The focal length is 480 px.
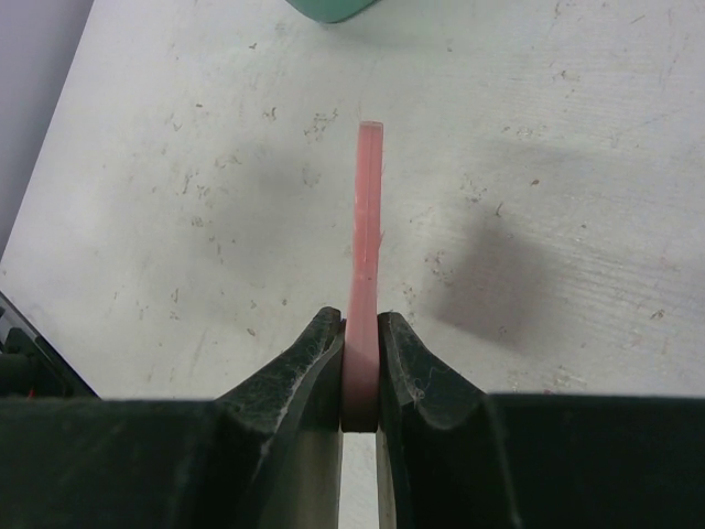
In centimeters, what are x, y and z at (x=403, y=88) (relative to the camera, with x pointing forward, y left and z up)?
(37.8, -4.1, 14.0)

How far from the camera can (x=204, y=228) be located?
1.612ft

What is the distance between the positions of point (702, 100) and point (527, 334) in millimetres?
163

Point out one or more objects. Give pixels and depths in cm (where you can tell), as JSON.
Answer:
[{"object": "table", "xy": [621, 165], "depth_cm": 27.4}, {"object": "brush", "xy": [368, 209], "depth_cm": 17.3}, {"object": "bin", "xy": [329, 9]}]

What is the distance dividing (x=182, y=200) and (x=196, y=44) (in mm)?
197

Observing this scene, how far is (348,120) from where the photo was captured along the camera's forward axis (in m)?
0.405

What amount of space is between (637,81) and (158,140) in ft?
1.653

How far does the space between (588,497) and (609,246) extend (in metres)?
0.277

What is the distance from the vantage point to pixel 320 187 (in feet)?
1.344

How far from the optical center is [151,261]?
1.760 ft

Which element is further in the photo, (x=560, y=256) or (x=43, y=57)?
(x=43, y=57)

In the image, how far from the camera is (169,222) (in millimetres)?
530

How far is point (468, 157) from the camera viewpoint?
333 millimetres

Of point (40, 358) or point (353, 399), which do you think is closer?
point (353, 399)

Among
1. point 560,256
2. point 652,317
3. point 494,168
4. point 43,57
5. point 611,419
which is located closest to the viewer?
point 611,419

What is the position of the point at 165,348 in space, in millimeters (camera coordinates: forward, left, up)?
(490, 189, -85)

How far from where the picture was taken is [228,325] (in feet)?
1.452

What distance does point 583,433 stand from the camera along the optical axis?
31mm
